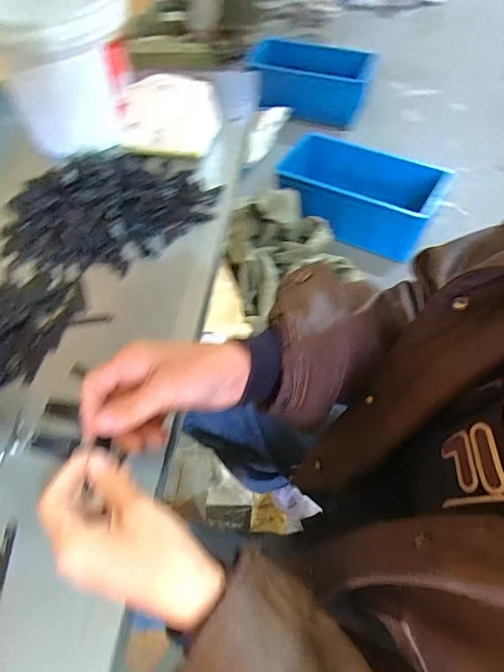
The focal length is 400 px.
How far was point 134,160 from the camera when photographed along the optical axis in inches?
22.30

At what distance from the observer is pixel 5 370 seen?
0.376 meters

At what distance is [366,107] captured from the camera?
86.51 inches

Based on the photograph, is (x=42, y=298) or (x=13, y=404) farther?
(x=42, y=298)

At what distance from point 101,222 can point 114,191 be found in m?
0.048

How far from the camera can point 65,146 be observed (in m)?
0.612

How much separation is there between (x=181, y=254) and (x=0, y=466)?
0.289 meters

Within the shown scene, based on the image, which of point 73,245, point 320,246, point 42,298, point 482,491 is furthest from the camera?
point 320,246

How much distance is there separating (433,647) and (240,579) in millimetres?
96

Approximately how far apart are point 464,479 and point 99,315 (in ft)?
1.162

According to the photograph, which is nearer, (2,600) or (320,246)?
(2,600)

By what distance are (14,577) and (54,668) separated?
0.068 meters

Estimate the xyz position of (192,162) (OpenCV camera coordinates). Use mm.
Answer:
(-85, -235, 579)

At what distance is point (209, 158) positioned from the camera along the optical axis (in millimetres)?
594

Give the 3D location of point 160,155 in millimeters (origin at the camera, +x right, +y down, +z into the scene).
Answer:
(-131, -248, 583)

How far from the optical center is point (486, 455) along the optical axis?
219mm

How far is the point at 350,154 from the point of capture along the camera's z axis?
1748mm

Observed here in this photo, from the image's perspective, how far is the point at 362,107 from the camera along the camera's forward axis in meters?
2.214

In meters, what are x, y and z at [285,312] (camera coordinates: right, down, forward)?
(0.023, -0.016, 0.306)

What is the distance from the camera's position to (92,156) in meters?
0.587

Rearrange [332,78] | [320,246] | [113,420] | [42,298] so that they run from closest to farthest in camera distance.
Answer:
[113,420]
[42,298]
[320,246]
[332,78]

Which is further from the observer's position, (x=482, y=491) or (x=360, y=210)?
(x=360, y=210)
